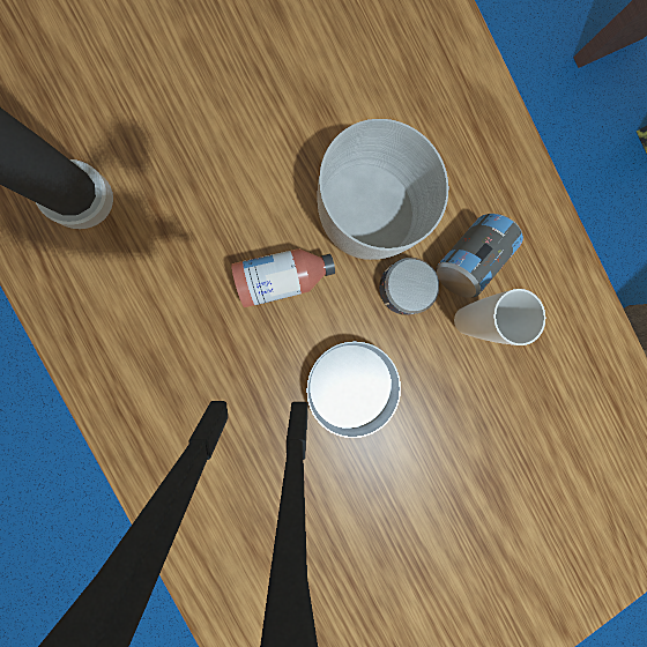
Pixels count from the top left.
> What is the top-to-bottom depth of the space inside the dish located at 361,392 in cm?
2.1 centimeters
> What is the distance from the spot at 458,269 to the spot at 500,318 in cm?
10.9 centimeters
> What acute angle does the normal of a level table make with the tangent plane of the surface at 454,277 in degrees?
0°
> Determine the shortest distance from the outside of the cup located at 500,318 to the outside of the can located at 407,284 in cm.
4.8 centimeters
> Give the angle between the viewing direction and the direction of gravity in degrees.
7°
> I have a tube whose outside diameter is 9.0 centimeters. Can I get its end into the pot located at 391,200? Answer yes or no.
Yes
